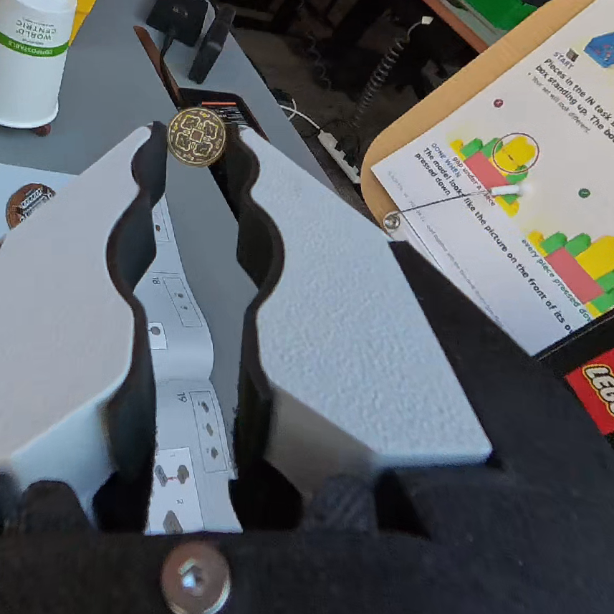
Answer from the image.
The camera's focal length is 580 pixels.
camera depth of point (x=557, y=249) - 415 millimeters
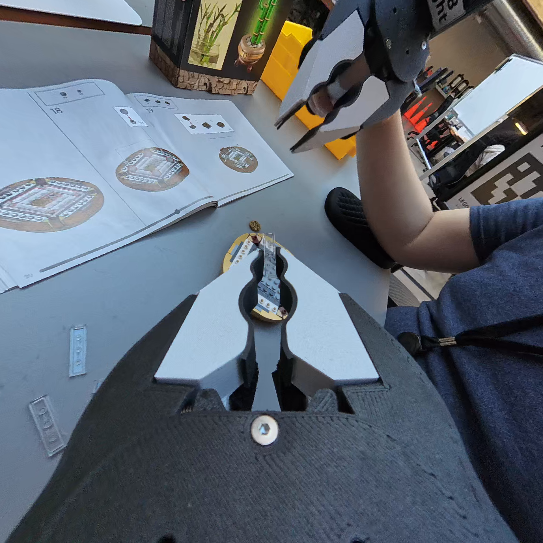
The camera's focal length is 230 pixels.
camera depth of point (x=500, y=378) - 217 millimeters
